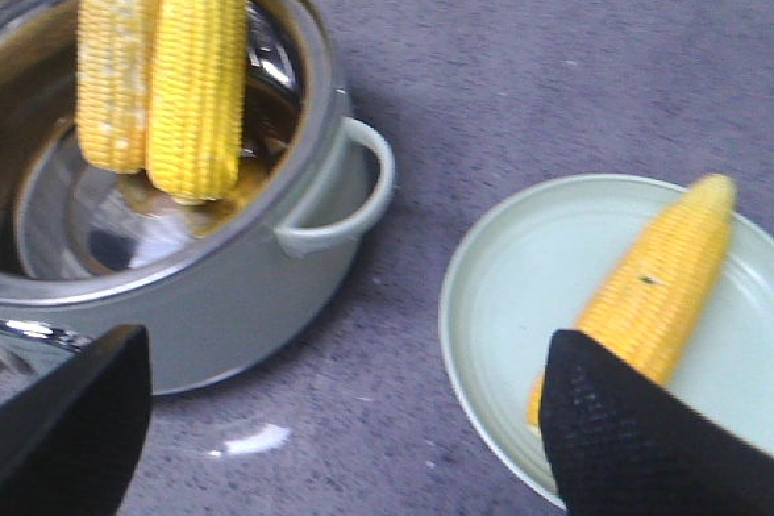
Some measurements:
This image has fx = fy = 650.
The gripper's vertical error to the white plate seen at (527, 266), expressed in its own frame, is 3.9 inches down.
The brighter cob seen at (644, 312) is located 9.7 inches from the end effector's fingertips.
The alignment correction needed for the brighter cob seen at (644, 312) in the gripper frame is 5.6 inches to the right and 3.6 inches down.
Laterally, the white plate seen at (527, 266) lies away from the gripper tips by 4.1 inches to the right.
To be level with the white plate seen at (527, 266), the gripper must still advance 9.9 inches.
